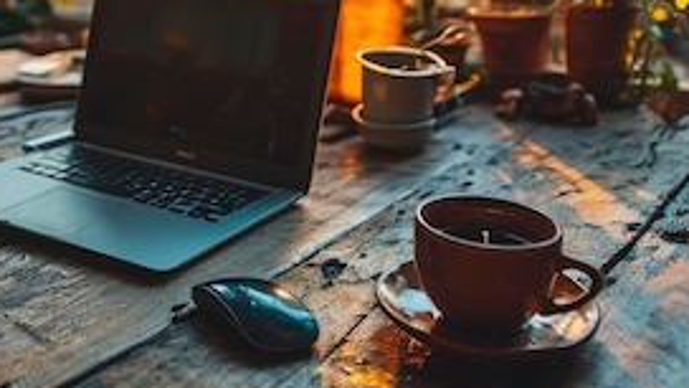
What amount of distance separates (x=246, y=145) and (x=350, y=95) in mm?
451

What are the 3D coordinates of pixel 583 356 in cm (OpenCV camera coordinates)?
(18, 12, 87)

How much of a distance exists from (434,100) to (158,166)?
0.43 m

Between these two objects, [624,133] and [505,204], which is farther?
[624,133]

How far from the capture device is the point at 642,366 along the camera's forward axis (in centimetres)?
85

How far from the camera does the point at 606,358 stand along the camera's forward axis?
2.84 ft

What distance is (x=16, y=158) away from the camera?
1342 millimetres

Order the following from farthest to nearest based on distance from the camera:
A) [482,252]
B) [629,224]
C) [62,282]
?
[629,224]
[62,282]
[482,252]

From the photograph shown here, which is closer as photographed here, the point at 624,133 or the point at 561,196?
the point at 561,196

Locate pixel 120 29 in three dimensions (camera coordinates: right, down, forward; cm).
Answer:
(-30, -22, 142)

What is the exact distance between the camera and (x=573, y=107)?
1641mm

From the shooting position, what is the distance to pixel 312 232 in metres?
1.15

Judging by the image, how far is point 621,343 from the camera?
2.93 feet

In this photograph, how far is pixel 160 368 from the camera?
0.82m

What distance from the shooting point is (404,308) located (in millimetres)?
911

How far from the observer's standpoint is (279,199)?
1.21 metres

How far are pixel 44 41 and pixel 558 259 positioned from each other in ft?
5.01

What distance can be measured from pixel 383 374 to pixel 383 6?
967mm

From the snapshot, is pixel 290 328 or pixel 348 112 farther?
pixel 348 112

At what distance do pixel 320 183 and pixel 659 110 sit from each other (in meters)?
0.62

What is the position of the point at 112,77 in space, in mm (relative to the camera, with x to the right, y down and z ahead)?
(-305, -154, 1417)

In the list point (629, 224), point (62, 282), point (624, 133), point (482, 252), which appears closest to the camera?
point (482, 252)

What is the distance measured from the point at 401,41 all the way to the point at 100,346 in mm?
1023
